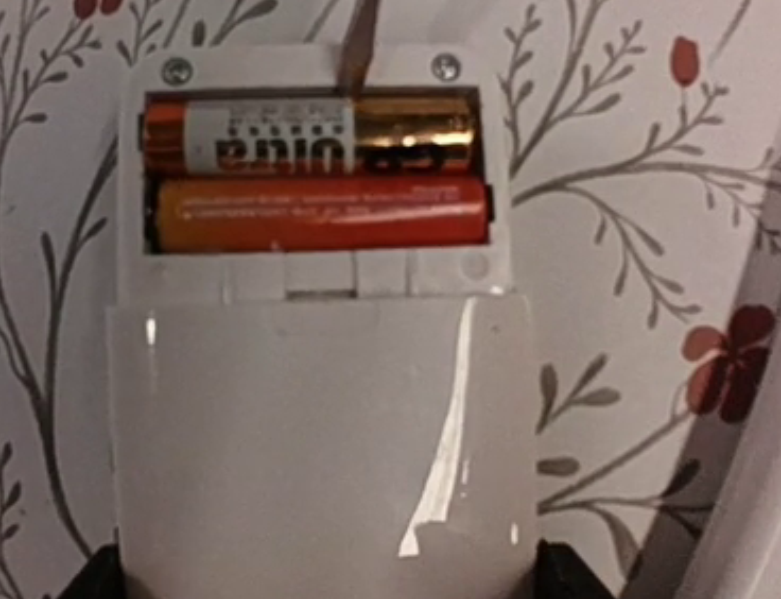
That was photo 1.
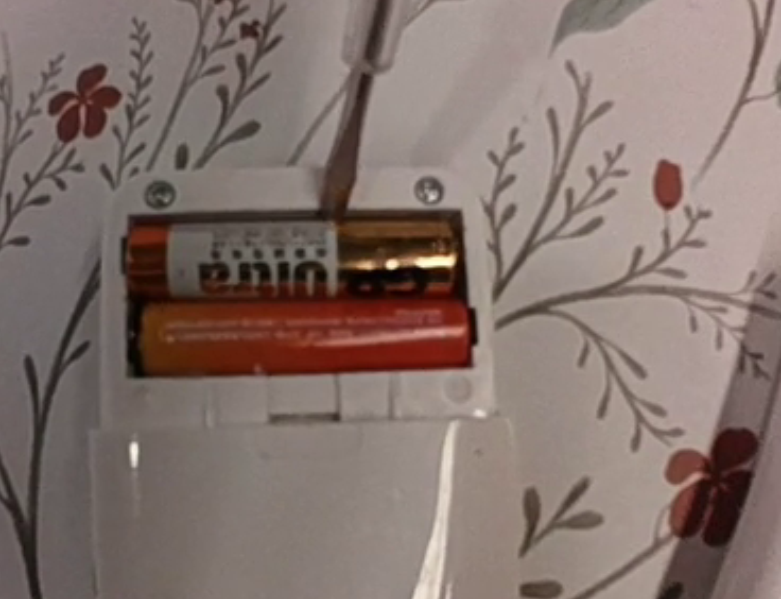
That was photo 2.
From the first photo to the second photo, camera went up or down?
up
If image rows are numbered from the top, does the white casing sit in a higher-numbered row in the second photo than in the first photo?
yes
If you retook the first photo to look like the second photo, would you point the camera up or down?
up
